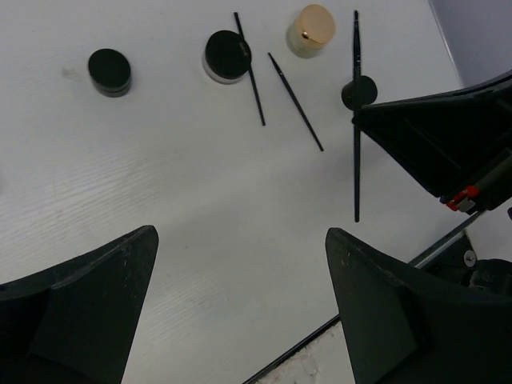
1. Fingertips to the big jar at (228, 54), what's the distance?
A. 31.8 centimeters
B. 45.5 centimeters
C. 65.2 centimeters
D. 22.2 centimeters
A. 31.8 centimeters
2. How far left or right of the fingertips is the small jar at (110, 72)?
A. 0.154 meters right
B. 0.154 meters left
B. 0.154 meters left
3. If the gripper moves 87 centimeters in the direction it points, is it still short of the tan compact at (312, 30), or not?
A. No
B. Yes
A. No
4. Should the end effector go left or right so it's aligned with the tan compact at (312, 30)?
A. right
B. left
A. right
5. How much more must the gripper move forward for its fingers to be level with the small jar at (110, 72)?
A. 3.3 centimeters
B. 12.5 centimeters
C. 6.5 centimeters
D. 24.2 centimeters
D. 24.2 centimeters
